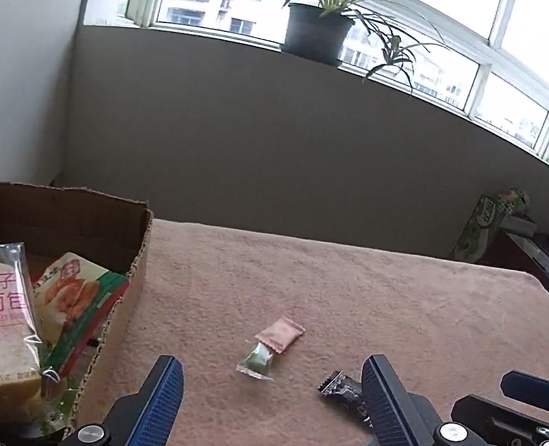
the depth at the black wrapped candy, in mm? A rough figure will do.
228 mm.
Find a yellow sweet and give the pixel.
I can't answer that: there isn't a yellow sweet in the photo.
Please report the distance between the lens and the point at (105, 166). (Unit: mm) A rough figure will do.
736 mm.
Give the pixel coordinates of the potted plant.
(320, 23)
Estimate the distance between the camera and the green snack bag near (81, 300). (Unit: mm) A rough figure will do.
173 mm.
